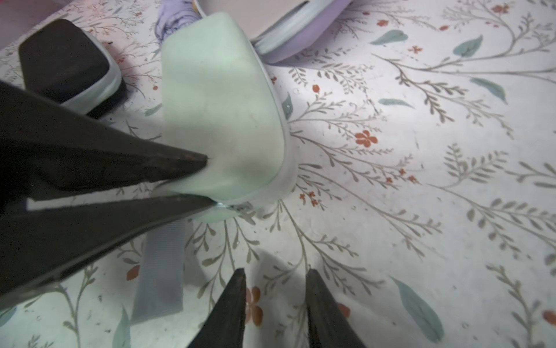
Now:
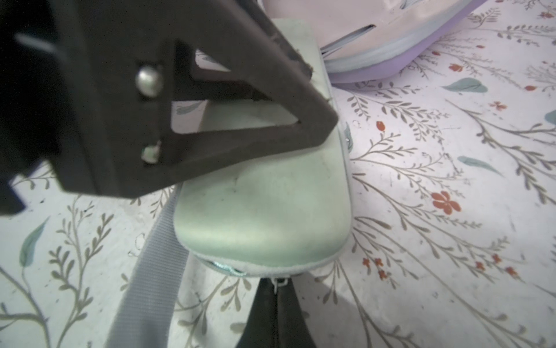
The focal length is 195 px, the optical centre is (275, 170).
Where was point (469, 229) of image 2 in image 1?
[383, 155]
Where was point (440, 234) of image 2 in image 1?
[360, 163]
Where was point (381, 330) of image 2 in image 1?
[313, 240]
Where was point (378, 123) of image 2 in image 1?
[314, 86]
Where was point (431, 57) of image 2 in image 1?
[362, 18]
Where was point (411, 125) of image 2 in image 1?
[341, 82]
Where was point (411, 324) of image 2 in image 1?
[335, 231]
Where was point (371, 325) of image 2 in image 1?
[305, 238]
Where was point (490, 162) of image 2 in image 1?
[404, 99]
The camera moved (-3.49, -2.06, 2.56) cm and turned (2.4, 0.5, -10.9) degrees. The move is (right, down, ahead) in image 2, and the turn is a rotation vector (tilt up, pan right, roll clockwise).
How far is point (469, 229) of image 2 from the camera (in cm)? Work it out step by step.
Match in image 1: (383, 155)
Lens distortion: small
With the camera's turn undone = (383, 155) rotated by (-2.4, -0.5, 10.9) degrees = (381, 184)
Disparity in x = 381 - 469 = -88 px
Pixels from centre = 381 - 275 = 106 px
Depth = (focal length * move right - pixels from centre * move ahead) / disparity = (195 * (-3.49) - 106 * 2.56) / (-88) = (-680.55 - 271.36) / (-88) = -951.91 / (-88) = 10.8 cm
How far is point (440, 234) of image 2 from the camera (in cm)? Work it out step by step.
Match in image 1: (360, 163)
Lens distortion: small
With the camera's turn undone = (360, 163) rotated by (-2.4, -0.5, 10.9) degrees = (357, 187)
Disparity in x = 357 - 440 = -83 px
Pixels from centre = 357 - 275 = 82 px
Depth = (focal length * move right - pixels from centre * move ahead) / disparity = (195 * (-3.49) - 82 * 2.56) / (-83) = (-680.55 - 209.92) / (-83) = -890.47 / (-83) = 10.7 cm
